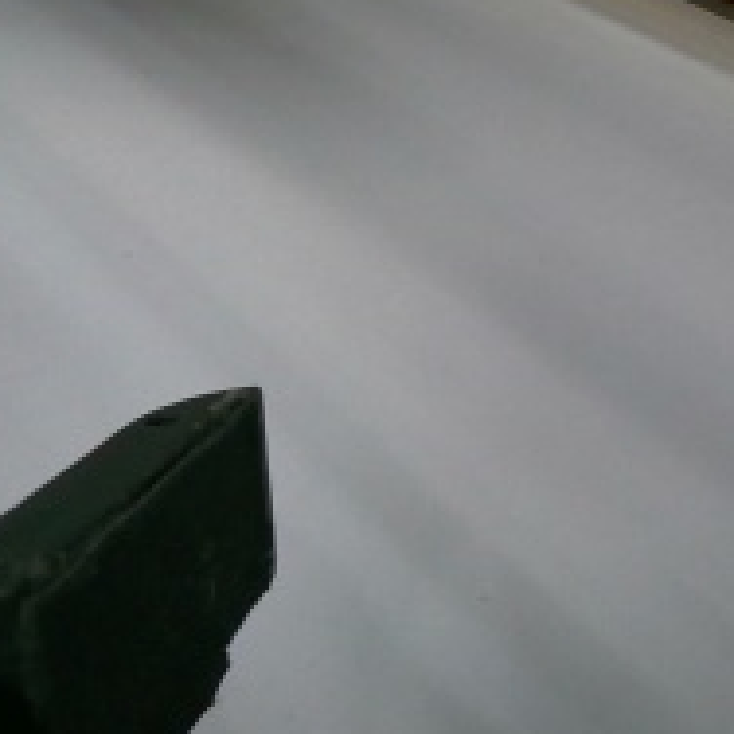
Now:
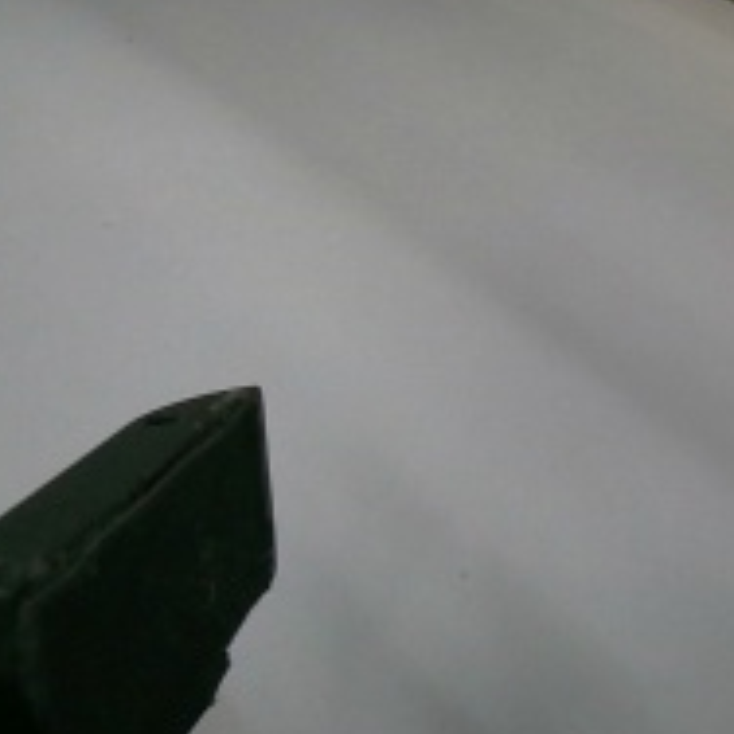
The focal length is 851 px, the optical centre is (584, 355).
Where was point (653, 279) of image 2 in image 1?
[663, 300]
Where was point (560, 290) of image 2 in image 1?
[571, 313]
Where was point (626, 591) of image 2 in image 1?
[642, 613]
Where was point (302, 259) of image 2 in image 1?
[316, 285]
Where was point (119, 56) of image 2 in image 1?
[131, 86]
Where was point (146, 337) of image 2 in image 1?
[163, 365]
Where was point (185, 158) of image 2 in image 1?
[198, 186]
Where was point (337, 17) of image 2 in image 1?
[346, 44]
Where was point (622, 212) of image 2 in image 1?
[631, 235]
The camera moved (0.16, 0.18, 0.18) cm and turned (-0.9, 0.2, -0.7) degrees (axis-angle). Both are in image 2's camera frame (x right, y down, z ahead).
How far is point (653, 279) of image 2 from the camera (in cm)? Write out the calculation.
Same point in image 1: (663, 300)
Lens distortion: small
With the camera's turn undone = (663, 300) rotated by (0.9, -0.2, 0.7) degrees = (661, 288)
Disparity in y = 288 - 279 = 9 px, too small to triangulate
Depth ≈ 17.4 cm
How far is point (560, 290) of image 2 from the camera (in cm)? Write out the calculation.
Same point in image 1: (571, 313)
Lens distortion: small
With the camera's turn undone = (571, 313) rotated by (0.9, -0.2, 0.7) degrees = (569, 299)
Disparity in x = 569 - 560 = 9 px, too small to triangulate
Depth ≈ 17.2 cm
